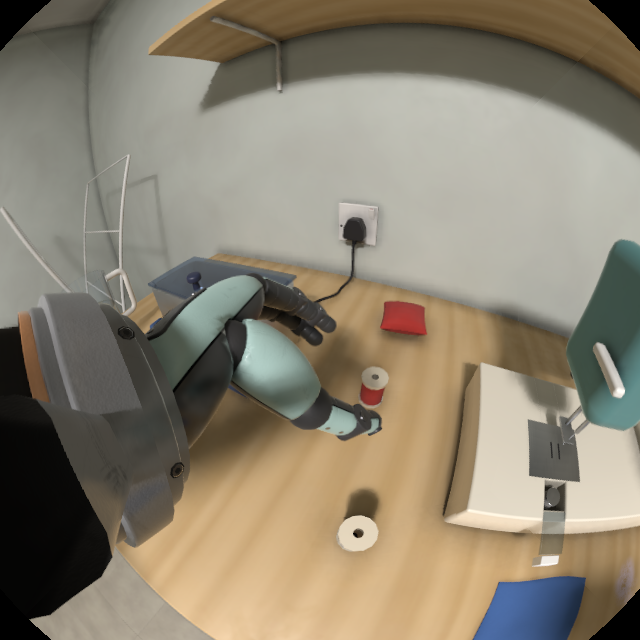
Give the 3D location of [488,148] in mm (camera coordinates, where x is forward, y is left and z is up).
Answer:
(298, -295, 300)

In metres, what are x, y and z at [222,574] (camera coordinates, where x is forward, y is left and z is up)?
(0.137, 0.092, -0.240)

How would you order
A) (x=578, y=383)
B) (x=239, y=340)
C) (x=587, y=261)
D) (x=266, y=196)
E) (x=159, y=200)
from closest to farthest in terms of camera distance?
(x=239, y=340), (x=578, y=383), (x=587, y=261), (x=266, y=196), (x=159, y=200)

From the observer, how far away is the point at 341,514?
19.7 cm

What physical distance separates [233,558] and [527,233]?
0.643 m

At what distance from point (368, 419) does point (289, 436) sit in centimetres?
19.3

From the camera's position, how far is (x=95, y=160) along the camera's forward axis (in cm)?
81.5

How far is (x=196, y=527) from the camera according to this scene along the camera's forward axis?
17.4 cm

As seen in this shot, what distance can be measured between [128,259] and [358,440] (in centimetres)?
153.4

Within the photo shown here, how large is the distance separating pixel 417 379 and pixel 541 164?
0.445m

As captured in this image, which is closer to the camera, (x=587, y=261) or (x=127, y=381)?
(x=127, y=381)

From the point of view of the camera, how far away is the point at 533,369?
1.066ft

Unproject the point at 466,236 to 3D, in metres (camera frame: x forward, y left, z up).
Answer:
(0.412, -0.283, 0.161)

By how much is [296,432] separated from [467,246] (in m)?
0.445

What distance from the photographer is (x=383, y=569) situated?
0.145 meters

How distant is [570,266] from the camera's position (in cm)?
31.7

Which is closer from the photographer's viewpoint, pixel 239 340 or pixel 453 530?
pixel 239 340

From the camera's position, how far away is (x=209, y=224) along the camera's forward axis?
27.56 inches

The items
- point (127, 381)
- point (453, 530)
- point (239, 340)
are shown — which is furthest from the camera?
point (453, 530)

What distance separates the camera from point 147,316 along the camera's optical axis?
47.4cm

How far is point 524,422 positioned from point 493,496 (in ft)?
0.322

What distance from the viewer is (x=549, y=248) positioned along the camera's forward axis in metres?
0.329

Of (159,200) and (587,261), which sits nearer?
(587,261)
